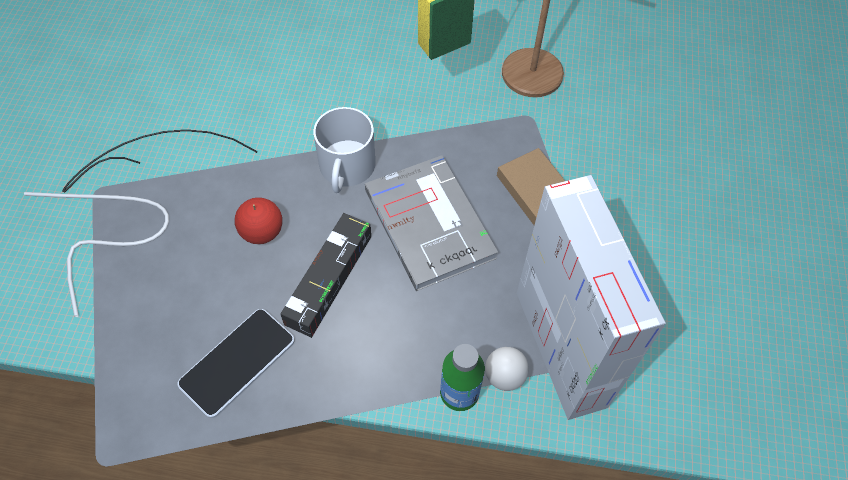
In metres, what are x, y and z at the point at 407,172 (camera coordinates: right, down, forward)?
(-0.025, -0.102, 1.176)

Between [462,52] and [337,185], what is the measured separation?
0.37 metres

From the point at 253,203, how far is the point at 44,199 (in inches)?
13.26

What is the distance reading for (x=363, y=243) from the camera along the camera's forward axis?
1114 mm

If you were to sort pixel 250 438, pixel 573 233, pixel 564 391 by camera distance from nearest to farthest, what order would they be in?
pixel 573 233 → pixel 564 391 → pixel 250 438

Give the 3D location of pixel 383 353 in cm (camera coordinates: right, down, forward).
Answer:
(-5.5, 15.3, 104.9)

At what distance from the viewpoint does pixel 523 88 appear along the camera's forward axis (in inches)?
50.08

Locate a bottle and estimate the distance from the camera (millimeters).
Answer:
[462, 378], 926 millimeters

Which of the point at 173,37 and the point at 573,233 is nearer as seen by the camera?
the point at 573,233

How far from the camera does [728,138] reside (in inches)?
48.97

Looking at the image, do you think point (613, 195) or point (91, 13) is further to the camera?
point (91, 13)

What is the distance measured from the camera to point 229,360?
1.03 metres

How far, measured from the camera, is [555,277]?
2.984 ft

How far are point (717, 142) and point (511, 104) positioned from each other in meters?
0.33

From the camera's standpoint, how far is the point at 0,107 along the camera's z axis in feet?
4.11

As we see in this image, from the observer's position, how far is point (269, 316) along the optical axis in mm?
1065

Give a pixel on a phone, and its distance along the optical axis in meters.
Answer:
(235, 363), 1.030 meters

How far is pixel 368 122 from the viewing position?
115.3 cm

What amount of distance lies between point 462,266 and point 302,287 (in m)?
0.23
